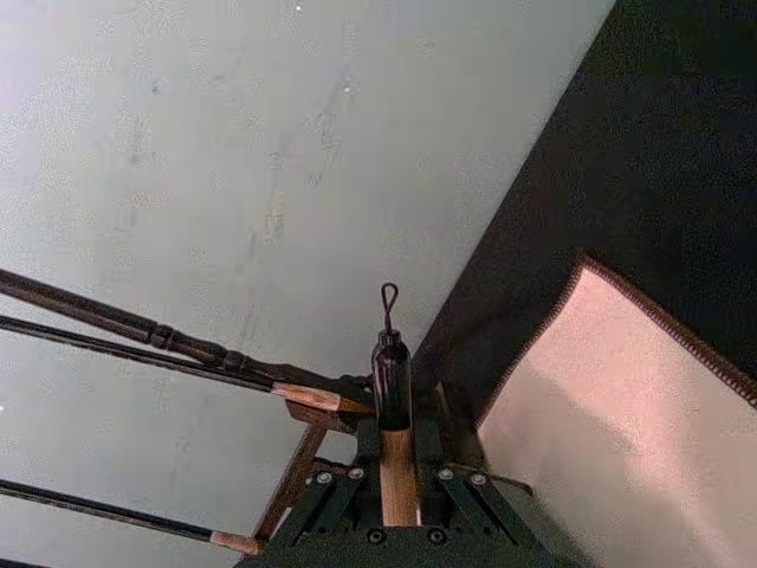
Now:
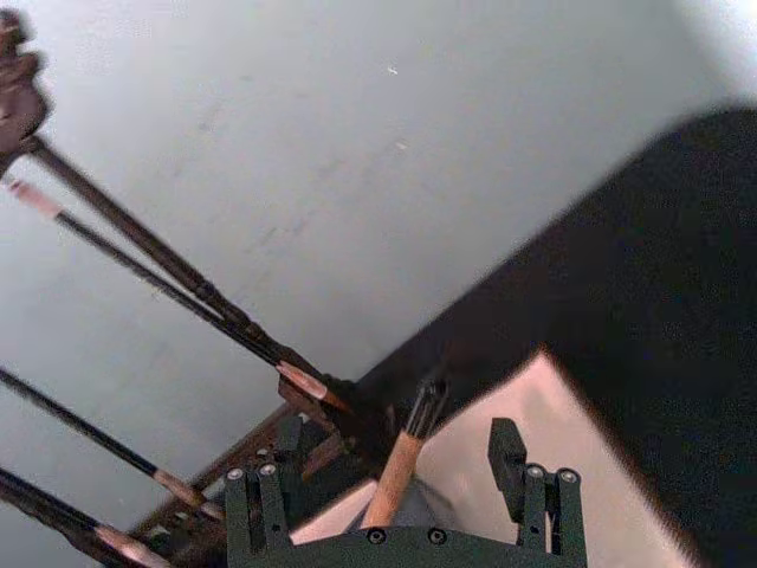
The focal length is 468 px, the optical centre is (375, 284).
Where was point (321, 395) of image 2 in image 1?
[335, 406]
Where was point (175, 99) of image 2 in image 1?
[97, 143]
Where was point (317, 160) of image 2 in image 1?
[265, 145]
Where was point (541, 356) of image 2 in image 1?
[585, 270]
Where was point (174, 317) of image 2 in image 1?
hidden
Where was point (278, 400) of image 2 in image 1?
hidden
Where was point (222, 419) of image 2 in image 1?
[293, 443]
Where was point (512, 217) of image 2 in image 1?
[509, 118]
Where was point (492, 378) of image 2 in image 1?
[539, 316]
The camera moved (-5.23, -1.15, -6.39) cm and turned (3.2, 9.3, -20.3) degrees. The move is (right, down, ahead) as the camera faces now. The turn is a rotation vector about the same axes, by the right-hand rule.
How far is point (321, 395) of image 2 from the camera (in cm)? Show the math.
In image 1: (335, 406)
Lens distortion: small
Corrected for the turn = (335, 406) rotated by (-3.2, -9.3, 20.3) degrees = (210, 402)
Parallax in x = 210 - 321 = -111 px
Pixels from centre = 210 - 375 = -165 px
Depth = (focal length × move right - pixels from centre × move ahead) / parallax = (468 × (-5.23) - (-165) × (-6.39)) / (-111) = (-2447.64 - 1054.35) / (-111) = -3501.99 / (-111) = 31.5 cm
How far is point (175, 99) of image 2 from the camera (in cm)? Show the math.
In image 1: (97, 143)
Lens distortion: small
Corrected for the turn = (97, 143) rotated by (-3.2, -9.3, 20.3) degrees = (63, 49)
Parallax in x = 63 - 175 = -112 px
Pixels from centre = 63 - 375 = -312 px
Depth = (focal length × move right - pixels from centre × move ahead) / parallax = (468 × (-5.23) - (-312) × (-6.39)) / (-112) = (-2447.64 - 1993.68) / (-112) = -4441.32 / (-112) = 39.7 cm
